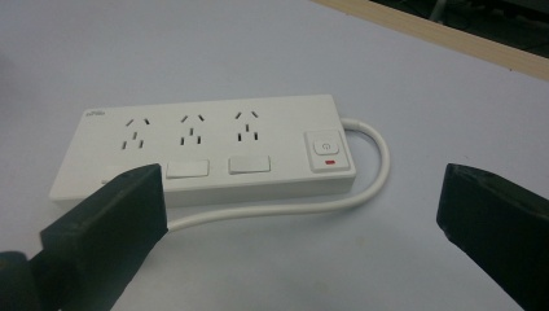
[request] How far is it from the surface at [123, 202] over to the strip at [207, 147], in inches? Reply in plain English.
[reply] 5.8 in or so.
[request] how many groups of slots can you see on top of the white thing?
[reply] three
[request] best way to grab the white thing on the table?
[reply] Grip the body across its narrow width and keep the fingers clear of the cord.
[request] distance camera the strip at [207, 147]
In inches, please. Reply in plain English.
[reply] Around 8.5 in.
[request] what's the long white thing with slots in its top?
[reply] a power strip
